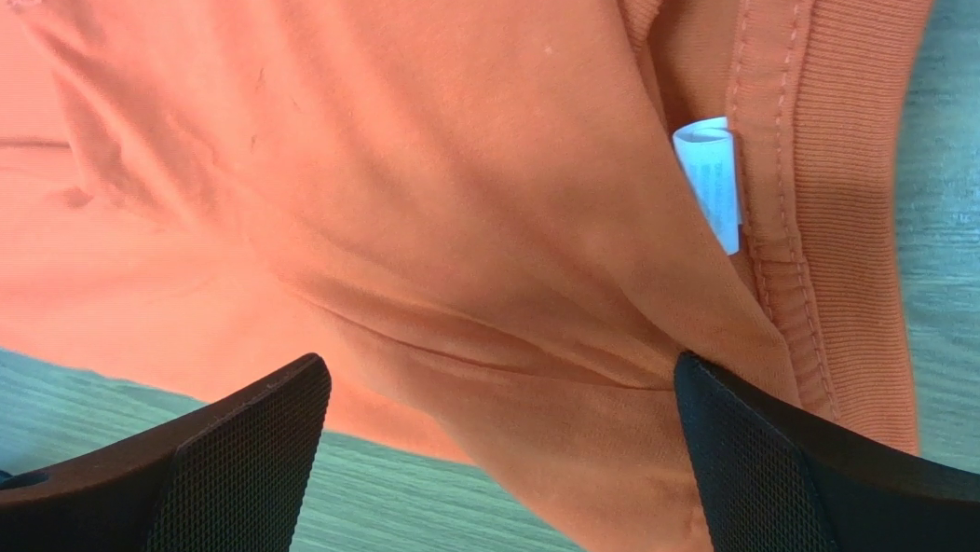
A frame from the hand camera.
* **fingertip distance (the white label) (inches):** 2.6
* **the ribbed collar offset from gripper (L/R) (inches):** right 2.3
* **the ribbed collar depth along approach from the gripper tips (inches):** 0.6
